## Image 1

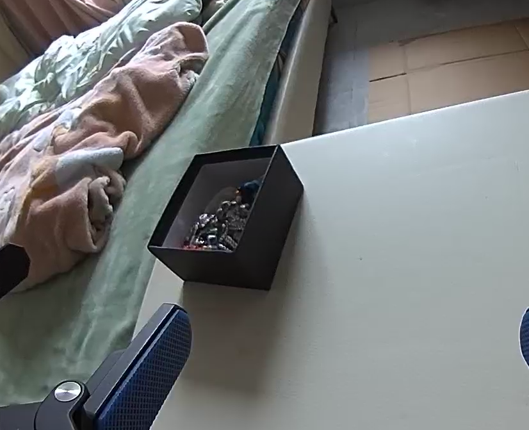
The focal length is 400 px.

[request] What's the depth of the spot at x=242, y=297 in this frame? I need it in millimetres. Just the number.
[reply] 337
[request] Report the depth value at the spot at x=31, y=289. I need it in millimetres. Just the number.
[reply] 522
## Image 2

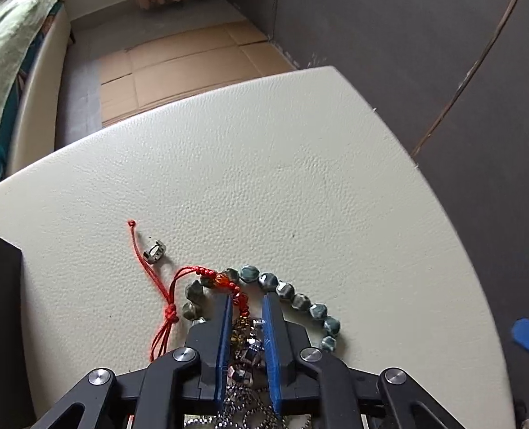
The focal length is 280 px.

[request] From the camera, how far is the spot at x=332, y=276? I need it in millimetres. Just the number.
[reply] 138
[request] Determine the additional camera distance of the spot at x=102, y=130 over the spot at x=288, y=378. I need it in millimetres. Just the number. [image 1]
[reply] 329
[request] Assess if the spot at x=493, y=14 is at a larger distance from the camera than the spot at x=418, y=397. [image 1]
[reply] Yes
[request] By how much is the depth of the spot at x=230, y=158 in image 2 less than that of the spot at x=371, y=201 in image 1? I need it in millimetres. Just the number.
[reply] 169
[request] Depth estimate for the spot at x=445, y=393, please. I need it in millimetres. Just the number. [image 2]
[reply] 110
